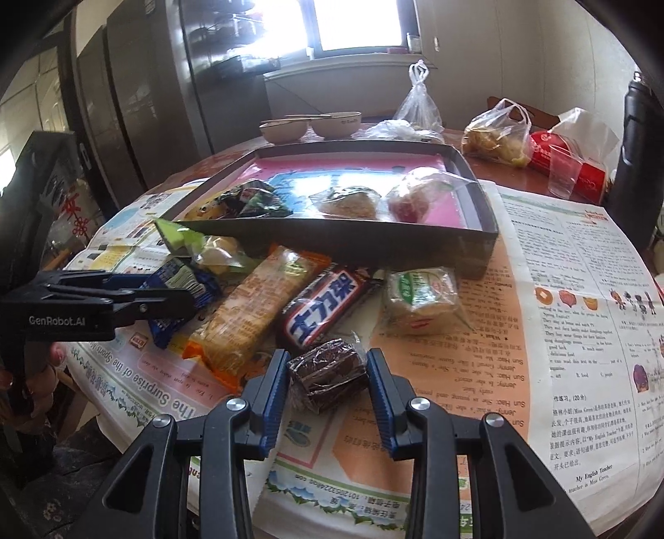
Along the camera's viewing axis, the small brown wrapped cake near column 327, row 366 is 10.3 cm out.
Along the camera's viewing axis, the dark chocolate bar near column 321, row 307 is 13.8 cm out.
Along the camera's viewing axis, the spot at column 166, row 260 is 22.9 cm out.
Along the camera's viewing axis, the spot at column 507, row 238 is 18.7 cm out.
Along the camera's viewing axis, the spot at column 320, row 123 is 44.2 cm out.
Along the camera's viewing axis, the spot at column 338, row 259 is 18.3 cm out.
